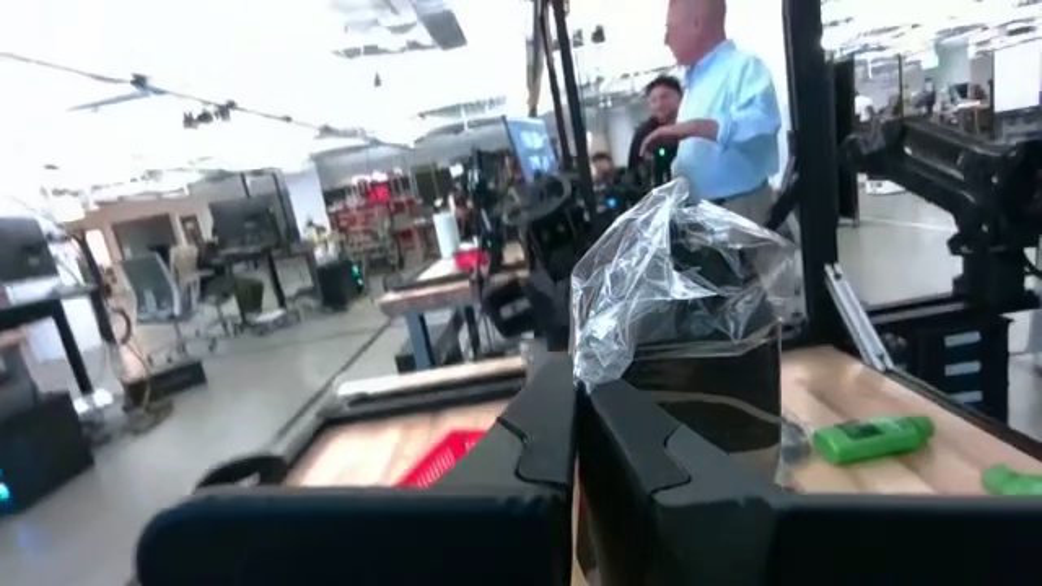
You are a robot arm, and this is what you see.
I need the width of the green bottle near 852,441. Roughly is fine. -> The real-world width of the green bottle near 852,441 is close to 3 centimeters.
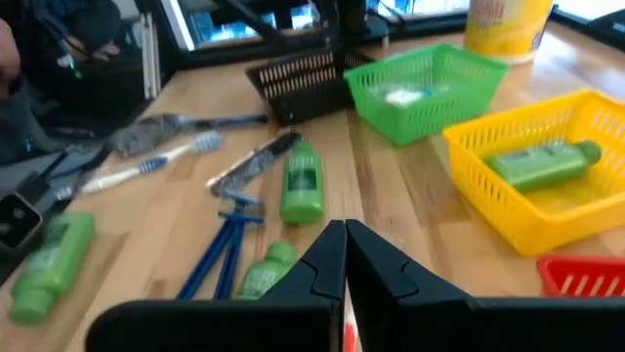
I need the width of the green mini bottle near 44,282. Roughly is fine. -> The real-world width of the green mini bottle near 44,282 is close to 4 centimeters.
